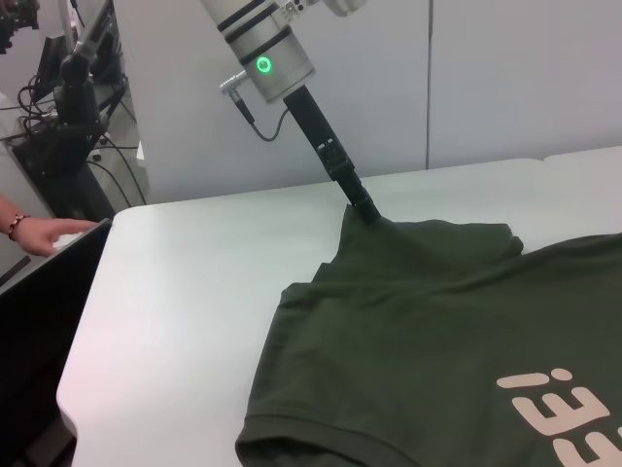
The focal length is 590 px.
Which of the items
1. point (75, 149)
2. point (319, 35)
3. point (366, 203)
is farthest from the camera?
point (75, 149)

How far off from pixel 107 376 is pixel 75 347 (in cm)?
5.8

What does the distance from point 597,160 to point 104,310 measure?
674mm

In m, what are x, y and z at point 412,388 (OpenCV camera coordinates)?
(0.067, 0.108, 0.416)

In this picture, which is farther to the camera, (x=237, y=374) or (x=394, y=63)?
(x=394, y=63)

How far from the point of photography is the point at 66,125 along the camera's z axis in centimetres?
151.6

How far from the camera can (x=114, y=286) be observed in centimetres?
59.9

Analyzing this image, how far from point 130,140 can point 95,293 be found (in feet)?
5.502

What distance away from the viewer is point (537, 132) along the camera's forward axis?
873 millimetres

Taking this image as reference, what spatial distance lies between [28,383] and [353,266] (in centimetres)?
38.0

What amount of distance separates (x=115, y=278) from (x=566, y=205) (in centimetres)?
51.3

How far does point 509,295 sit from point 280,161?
42.0 cm

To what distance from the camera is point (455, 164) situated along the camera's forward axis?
2.897ft

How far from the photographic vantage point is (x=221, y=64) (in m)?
0.770

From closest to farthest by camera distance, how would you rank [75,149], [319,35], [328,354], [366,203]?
1. [328,354]
2. [366,203]
3. [319,35]
4. [75,149]

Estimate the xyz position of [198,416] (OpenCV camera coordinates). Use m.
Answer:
(-0.083, 0.128, 0.418)

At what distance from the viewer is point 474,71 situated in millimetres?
821

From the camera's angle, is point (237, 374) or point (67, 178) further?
point (67, 178)

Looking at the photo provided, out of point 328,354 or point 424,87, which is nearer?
point 328,354

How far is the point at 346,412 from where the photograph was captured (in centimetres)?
39.6

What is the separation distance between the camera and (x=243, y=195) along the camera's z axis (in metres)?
0.817

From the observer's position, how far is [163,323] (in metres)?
0.529

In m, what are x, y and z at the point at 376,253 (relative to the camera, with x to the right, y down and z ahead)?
(0.063, 0.019, 0.614)
